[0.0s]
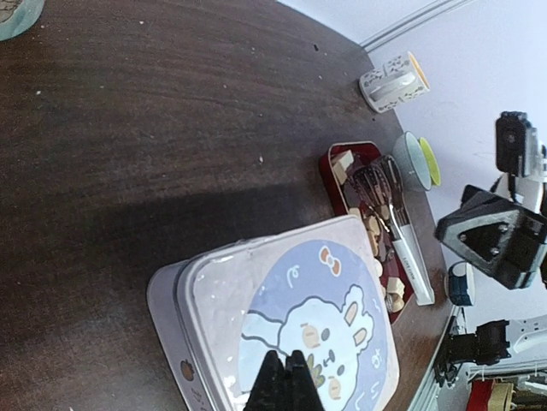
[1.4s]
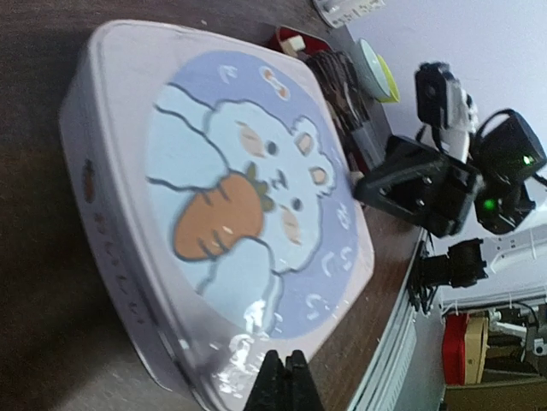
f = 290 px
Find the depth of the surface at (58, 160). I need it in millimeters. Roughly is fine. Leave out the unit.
113
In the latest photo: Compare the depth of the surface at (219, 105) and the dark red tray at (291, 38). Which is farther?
dark red tray at (291, 38)
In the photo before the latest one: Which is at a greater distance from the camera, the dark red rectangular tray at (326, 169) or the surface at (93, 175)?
dark red rectangular tray at (326, 169)
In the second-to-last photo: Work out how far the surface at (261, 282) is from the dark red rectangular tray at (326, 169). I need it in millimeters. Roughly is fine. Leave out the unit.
199
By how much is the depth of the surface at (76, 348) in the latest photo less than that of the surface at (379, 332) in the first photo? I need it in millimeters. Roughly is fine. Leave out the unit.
120
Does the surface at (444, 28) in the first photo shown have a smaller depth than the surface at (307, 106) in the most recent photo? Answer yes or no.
No.
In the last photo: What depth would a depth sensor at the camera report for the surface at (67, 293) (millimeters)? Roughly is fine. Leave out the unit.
106
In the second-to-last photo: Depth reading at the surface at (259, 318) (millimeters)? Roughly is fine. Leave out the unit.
146
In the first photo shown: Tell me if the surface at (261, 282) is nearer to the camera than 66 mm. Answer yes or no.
No.
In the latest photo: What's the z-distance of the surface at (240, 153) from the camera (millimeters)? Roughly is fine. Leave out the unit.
126
